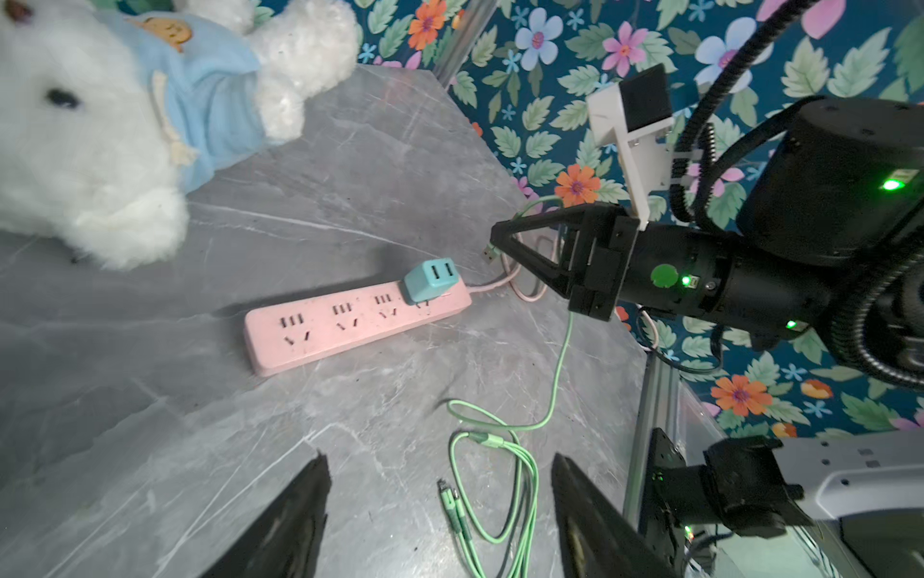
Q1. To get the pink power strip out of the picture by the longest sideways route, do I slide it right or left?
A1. right

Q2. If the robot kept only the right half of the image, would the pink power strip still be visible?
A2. no

